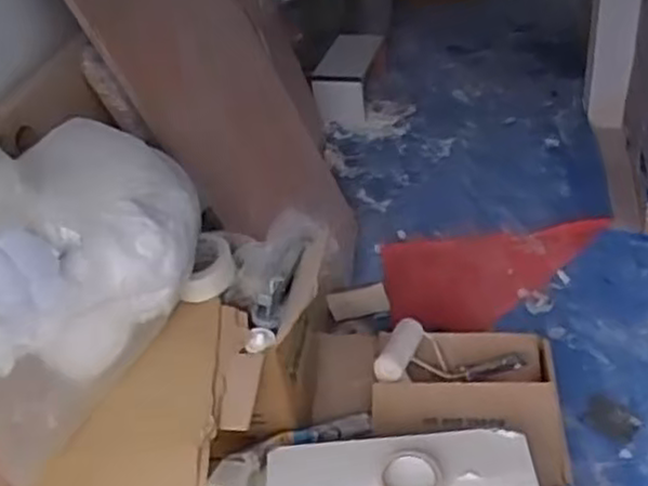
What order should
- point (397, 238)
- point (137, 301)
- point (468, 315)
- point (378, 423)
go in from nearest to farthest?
point (137, 301)
point (378, 423)
point (468, 315)
point (397, 238)

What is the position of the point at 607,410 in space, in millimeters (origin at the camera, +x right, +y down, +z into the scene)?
(635, 375, 1735)

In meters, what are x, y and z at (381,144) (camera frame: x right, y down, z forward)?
(0.205, -0.352, 2.742)

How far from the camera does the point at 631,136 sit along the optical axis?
2409 millimetres

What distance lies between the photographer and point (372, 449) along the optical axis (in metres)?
1.254

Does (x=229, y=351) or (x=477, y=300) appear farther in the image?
(x=477, y=300)

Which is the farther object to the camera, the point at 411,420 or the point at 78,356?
the point at 411,420

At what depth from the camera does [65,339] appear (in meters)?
1.117

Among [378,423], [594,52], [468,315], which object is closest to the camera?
[378,423]

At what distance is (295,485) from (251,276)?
357 mm

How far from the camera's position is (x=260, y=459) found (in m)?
1.311

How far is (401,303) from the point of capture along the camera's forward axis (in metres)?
2.079

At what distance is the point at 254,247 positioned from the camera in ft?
4.442

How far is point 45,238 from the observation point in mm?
1184

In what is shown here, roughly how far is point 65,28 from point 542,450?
3.962 ft

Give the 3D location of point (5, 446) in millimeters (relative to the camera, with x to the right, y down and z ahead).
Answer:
(-478, 305, 1189)

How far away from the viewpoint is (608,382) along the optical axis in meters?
1.791

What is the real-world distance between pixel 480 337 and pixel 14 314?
0.976 metres

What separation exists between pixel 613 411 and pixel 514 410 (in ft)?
1.484

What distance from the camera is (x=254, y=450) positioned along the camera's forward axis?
1.333 metres

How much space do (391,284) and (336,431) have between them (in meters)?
0.740

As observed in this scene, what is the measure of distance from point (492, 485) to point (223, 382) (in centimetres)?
44.8

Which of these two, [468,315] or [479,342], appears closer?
[479,342]
